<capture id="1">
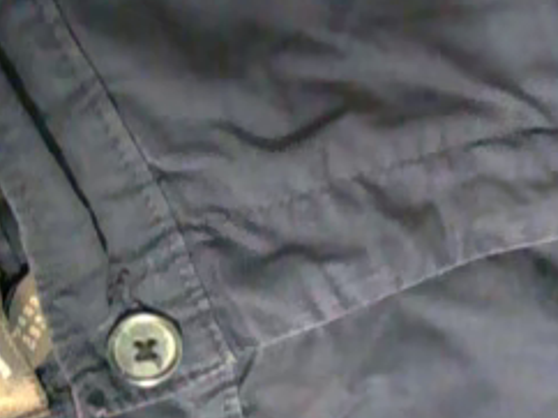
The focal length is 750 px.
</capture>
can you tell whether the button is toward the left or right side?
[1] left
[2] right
[1]
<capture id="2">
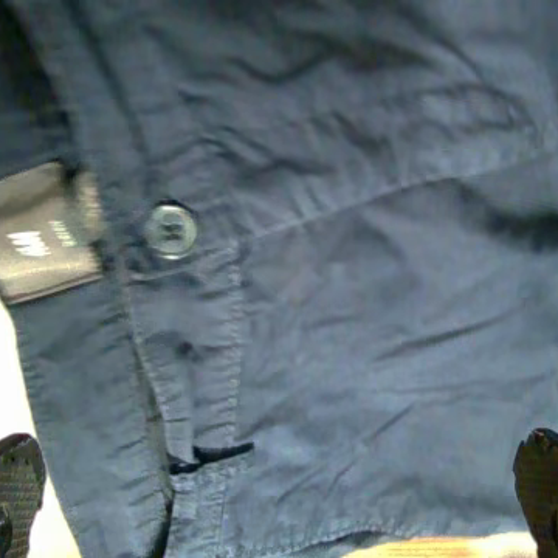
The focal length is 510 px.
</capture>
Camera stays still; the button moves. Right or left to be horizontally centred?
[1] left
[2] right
[2]
